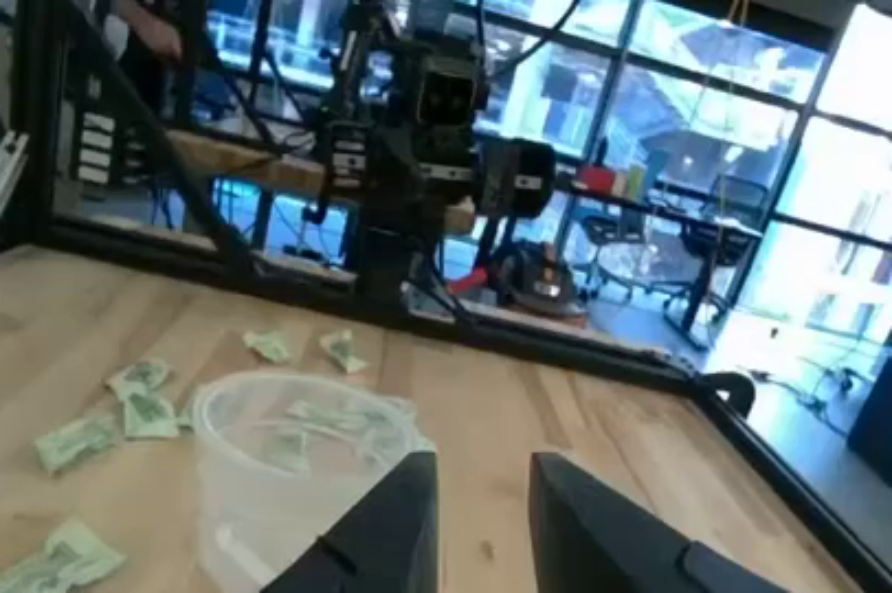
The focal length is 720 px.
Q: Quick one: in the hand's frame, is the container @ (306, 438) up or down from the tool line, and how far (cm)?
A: It's 11.1 centimeters down.
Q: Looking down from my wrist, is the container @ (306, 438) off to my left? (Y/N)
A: Y
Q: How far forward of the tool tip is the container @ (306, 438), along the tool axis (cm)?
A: The container @ (306, 438) is 24.6 centimeters ahead.
